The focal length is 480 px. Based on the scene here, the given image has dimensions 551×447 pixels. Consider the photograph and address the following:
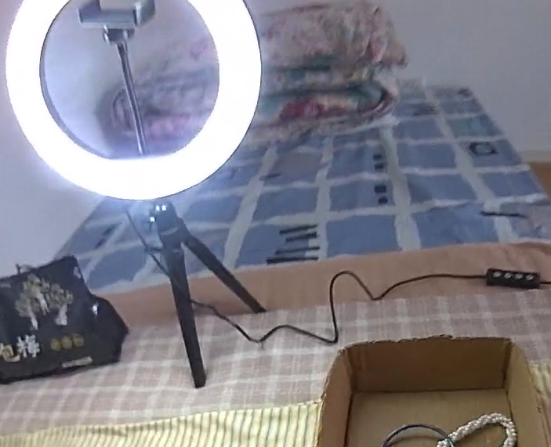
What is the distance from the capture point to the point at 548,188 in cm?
141.6

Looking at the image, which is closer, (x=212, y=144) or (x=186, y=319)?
(x=212, y=144)

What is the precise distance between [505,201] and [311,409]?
52.9 cm

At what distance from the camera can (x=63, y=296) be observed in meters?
0.571

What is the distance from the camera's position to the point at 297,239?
2.571ft

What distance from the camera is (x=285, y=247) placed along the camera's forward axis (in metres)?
0.769

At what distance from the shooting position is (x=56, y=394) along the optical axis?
56.6 centimetres

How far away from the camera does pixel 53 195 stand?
104.4 centimetres

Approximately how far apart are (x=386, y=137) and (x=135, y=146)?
2.517 ft

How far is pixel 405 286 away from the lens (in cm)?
58.6

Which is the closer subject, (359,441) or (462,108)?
(359,441)

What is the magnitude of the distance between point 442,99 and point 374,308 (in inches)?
40.64

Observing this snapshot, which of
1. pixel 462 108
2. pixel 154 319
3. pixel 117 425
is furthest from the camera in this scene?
pixel 462 108

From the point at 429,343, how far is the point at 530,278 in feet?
0.717

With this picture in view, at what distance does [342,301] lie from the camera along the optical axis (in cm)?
58.9

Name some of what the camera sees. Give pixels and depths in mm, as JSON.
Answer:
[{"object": "tripod", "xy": [175, 259], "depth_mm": 523}, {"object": "black bag", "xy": [37, 324], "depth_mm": 582}]

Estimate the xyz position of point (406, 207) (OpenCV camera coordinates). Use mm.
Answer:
(221, -32, 810)

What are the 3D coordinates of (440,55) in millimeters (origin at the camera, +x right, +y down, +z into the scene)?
(516, -592, 1507)
